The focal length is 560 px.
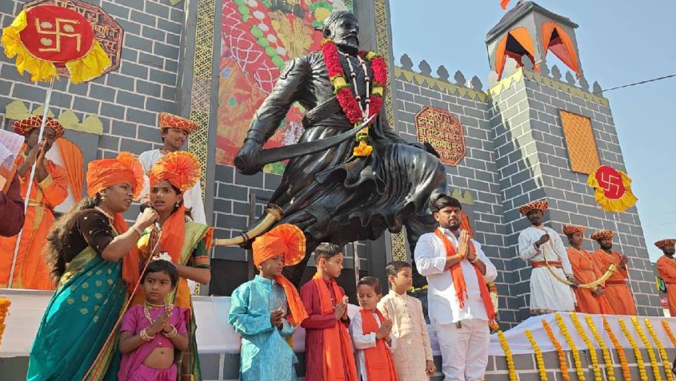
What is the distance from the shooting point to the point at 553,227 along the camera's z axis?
8428mm

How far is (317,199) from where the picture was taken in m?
4.15

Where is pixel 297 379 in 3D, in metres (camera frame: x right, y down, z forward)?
(-0.22, 1.04, 3.07)

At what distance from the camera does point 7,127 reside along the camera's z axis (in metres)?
5.37

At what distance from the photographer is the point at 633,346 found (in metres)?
4.84

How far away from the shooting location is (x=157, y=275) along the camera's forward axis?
8.22 ft

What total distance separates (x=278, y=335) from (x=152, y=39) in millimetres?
4698

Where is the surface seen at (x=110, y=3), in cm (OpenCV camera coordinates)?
(-255, -209, 629)

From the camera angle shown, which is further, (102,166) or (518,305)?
(518,305)

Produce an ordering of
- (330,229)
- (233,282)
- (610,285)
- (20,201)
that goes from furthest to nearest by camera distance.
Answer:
(610,285)
(233,282)
(330,229)
(20,201)

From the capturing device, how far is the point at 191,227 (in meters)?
2.84

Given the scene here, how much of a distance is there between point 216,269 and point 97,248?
11.5 feet

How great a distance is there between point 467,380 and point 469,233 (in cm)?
94

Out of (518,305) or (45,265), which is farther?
(518,305)

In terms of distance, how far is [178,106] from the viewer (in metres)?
6.02

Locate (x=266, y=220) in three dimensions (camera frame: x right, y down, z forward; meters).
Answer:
(-0.51, 0.22, 4.01)

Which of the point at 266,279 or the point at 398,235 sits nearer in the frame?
the point at 266,279

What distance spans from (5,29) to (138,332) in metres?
2.64

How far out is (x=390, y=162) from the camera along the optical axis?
435cm

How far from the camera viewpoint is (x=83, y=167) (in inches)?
215

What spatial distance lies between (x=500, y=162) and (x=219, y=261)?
533 centimetres

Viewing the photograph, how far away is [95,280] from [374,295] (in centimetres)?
164

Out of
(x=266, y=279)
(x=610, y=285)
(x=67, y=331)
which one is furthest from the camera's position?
(x=610, y=285)
